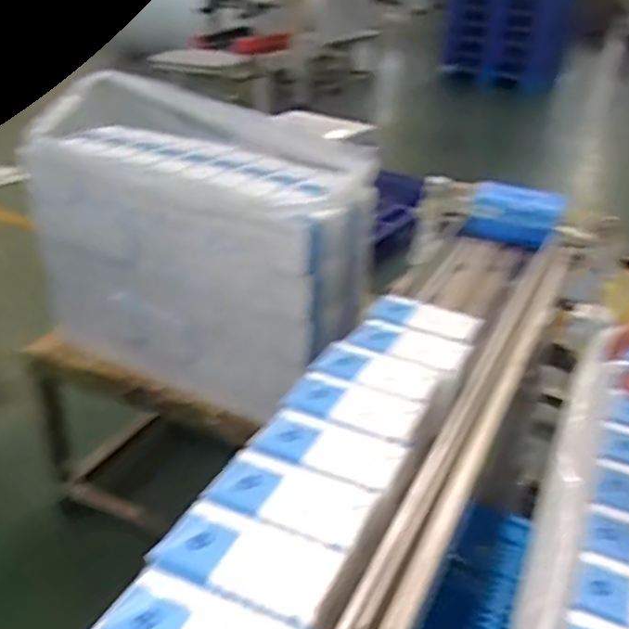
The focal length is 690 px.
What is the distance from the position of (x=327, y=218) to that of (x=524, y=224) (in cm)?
37.0

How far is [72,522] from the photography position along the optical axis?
1.93m

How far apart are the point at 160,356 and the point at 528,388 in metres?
0.72

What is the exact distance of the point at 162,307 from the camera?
1.35m

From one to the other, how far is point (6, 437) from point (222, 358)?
0.93 m

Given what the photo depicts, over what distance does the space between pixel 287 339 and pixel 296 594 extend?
0.78 m

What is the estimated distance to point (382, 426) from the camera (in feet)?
2.01

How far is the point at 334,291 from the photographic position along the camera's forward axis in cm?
124.9

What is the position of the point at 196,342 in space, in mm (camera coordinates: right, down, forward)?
(-231, 55, 1353)

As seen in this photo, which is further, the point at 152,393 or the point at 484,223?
the point at 152,393

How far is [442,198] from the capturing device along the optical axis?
4.346 ft

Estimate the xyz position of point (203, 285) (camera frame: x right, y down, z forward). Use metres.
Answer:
(-0.204, -0.054, 1.278)

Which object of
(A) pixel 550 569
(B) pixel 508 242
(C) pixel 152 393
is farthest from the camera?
(C) pixel 152 393

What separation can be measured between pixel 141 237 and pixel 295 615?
3.203ft

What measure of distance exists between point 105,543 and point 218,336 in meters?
0.94

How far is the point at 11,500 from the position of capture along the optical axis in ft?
6.29

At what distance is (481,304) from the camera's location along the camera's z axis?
1.11 m

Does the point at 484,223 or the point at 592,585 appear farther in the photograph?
the point at 484,223

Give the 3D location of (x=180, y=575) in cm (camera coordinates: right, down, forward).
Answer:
(-8.8, 17.1, 45.2)

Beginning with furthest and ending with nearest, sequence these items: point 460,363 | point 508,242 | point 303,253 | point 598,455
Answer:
1. point 508,242
2. point 303,253
3. point 460,363
4. point 598,455

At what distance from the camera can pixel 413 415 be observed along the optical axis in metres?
0.63

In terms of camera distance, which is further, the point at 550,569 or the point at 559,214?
the point at 559,214

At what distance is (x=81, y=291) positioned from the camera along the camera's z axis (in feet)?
4.63
